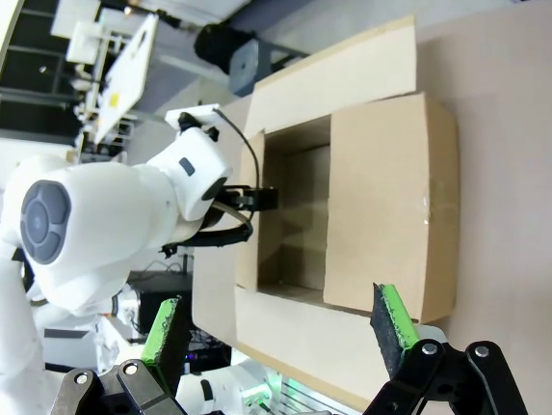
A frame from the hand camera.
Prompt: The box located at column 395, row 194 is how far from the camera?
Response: 14.4 inches

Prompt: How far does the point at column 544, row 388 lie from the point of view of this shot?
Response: 11.0 inches

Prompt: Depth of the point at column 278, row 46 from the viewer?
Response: 68.9 inches

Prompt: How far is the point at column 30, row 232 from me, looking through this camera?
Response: 9.2 inches

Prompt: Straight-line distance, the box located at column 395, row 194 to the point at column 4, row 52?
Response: 214.2 inches

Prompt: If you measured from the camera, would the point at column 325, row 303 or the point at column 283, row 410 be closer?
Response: the point at column 325, row 303

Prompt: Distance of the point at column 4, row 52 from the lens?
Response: 137.6 inches

